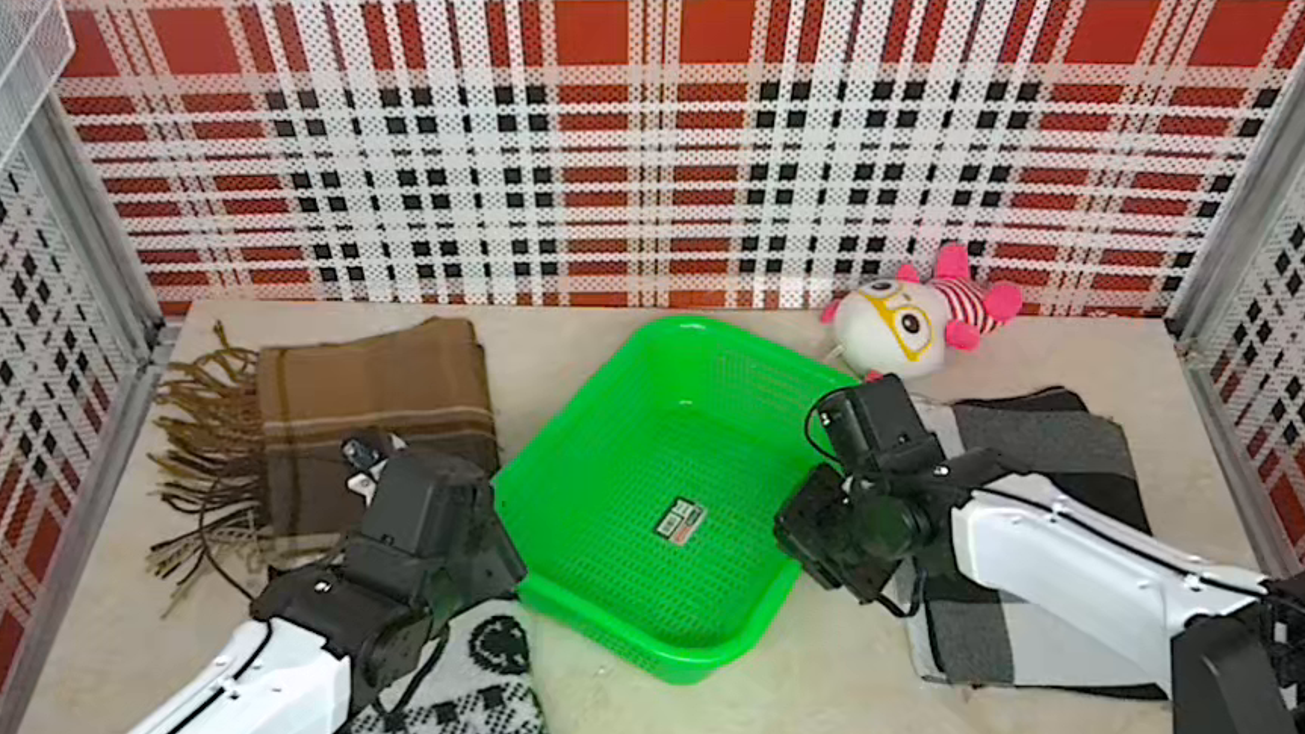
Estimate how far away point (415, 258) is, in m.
1.242
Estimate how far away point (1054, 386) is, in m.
1.152
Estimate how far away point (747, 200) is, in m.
1.182
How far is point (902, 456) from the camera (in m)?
0.754
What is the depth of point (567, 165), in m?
1.139
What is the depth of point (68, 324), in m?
1.144
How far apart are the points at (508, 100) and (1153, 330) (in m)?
0.756
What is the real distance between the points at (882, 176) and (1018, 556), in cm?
62.8
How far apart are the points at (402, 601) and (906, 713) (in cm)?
49.5
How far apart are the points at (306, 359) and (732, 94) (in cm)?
52.0
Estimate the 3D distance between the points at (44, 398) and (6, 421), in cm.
7.3
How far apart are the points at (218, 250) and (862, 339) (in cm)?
70.6
